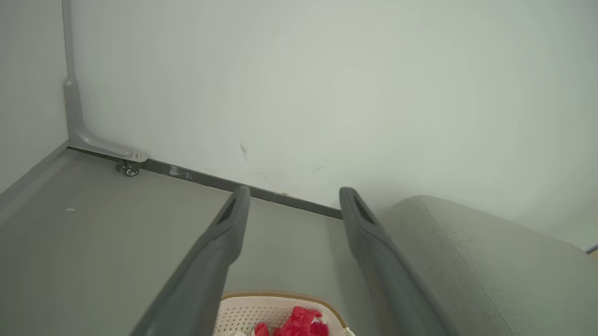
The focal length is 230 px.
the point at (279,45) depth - 23.2 inches.
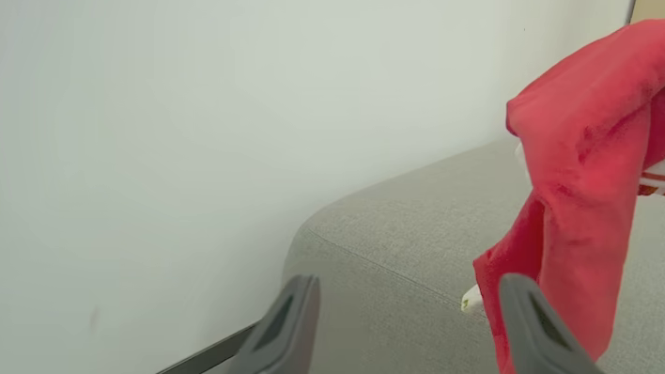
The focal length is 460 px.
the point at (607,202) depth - 7.6 inches.
